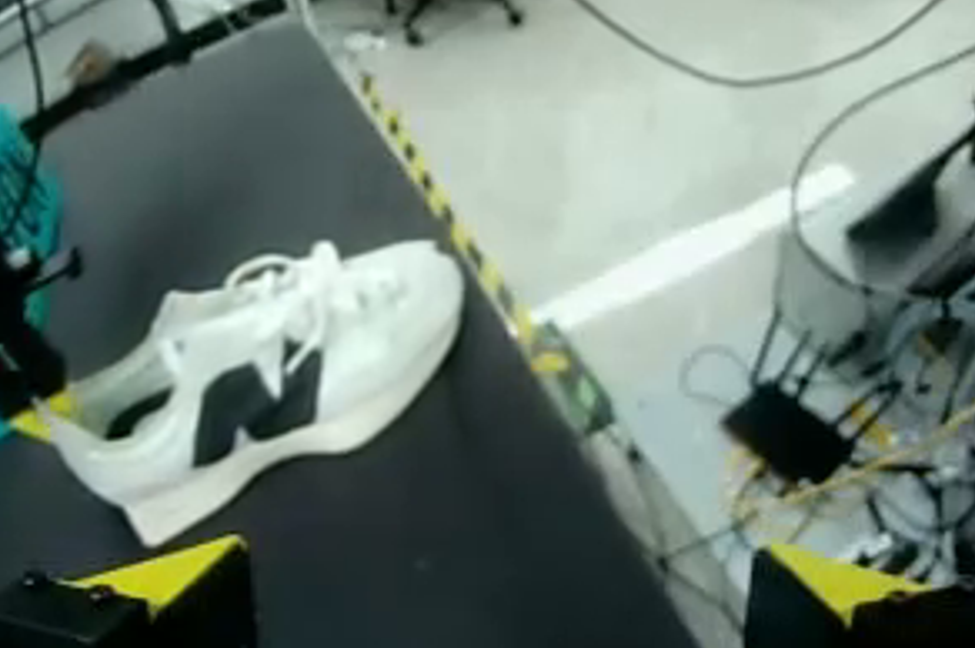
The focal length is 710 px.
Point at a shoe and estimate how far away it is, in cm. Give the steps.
Location: (278, 365)
Opposite edges: (224, 288), (302, 451)
Span in the image = √((302 − 224)² + (451 − 288)²) = 181 px
True span ≈ 11.3 cm
Depth = focal length × true span ÷ span in the image = 710 × 11.3 ÷ 181 = 44.3 cm
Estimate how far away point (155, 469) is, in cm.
37.8
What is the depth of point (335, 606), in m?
0.361
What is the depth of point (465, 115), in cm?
214.6
